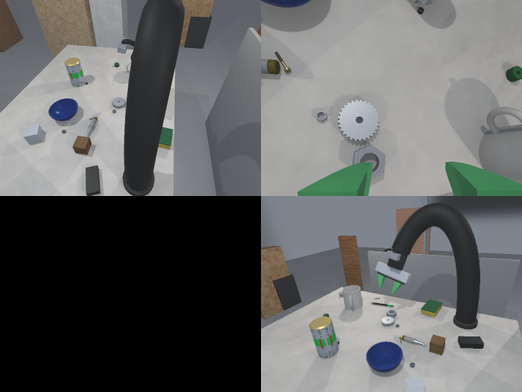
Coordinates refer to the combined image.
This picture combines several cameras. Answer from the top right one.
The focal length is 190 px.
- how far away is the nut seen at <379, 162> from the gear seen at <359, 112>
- About 6.9 centimetres, straight-line.
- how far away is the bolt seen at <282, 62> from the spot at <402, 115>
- About 17.1 centimetres, straight-line.
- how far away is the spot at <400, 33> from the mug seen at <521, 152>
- About 23.9 centimetres, straight-line.
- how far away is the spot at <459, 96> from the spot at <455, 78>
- About 3.2 centimetres, straight-line.
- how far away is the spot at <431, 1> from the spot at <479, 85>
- About 16.3 centimetres, straight-line.
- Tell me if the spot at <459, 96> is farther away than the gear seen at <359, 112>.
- Yes
